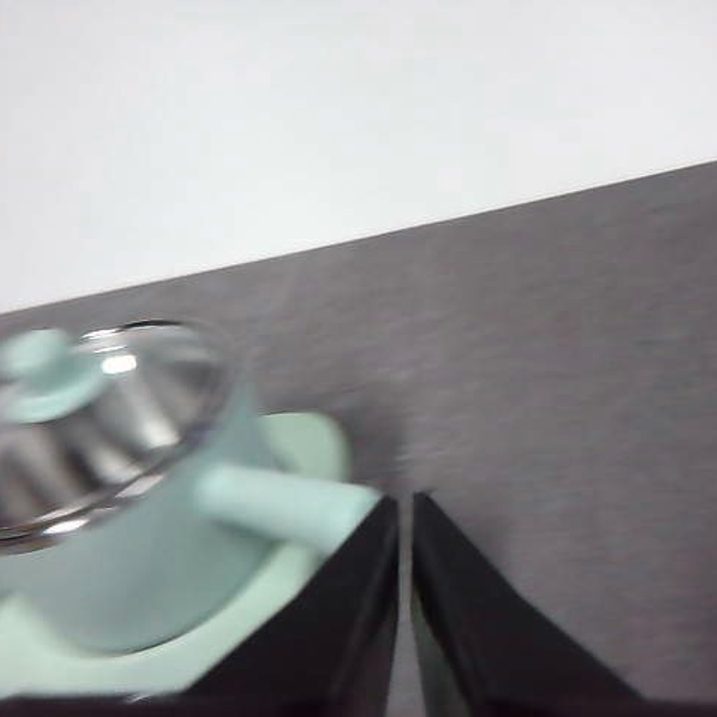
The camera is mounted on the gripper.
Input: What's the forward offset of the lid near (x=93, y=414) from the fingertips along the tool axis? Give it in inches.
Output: Approx. 7.3 in
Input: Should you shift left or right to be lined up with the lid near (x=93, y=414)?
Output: Left
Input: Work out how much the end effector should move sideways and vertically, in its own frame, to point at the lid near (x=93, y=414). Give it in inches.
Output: Left by 5.8 in; down by 2.8 in
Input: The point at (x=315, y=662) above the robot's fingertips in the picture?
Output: No
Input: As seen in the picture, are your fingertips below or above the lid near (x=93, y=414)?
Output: Below
